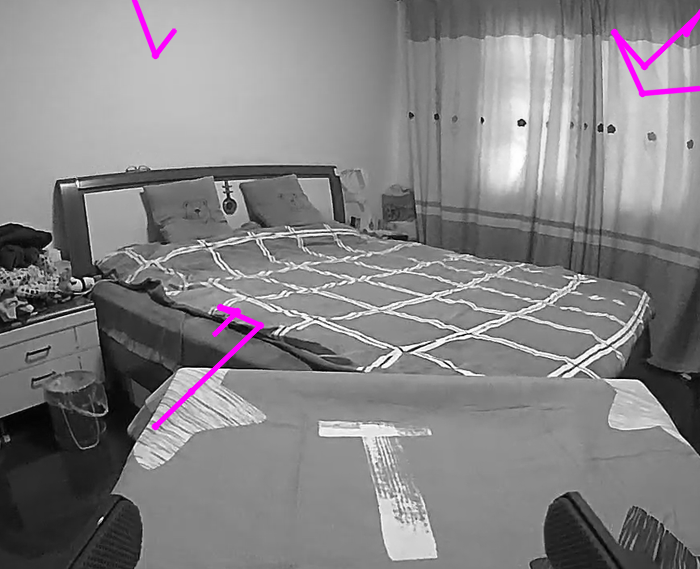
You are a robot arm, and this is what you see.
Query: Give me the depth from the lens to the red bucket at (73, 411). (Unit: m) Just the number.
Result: 1.76
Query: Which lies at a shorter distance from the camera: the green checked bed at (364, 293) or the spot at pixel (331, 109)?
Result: green checked bed at (364, 293)
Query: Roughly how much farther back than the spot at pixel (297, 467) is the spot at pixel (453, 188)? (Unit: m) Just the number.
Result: 3.35
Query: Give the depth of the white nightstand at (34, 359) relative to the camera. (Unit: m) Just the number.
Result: 1.80
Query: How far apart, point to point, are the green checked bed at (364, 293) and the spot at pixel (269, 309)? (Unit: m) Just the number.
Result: 0.42
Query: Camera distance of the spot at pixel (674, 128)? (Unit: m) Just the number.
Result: 2.69
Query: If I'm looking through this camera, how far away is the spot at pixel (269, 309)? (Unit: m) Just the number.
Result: 1.68
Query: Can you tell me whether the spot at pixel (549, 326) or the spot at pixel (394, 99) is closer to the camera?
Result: spot at pixel (549, 326)
